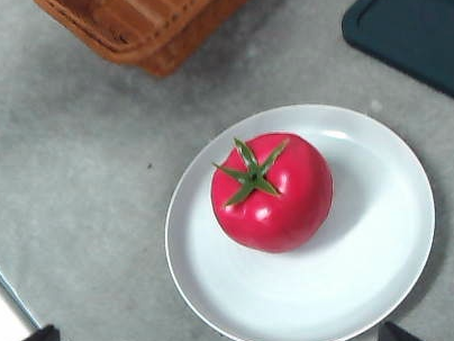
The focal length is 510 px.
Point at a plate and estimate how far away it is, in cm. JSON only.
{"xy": [345, 276], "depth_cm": 33.7}
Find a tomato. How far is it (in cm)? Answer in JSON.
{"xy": [272, 190], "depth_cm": 30.8}
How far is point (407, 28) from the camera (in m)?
0.401
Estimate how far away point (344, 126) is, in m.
0.375
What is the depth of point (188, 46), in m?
0.456
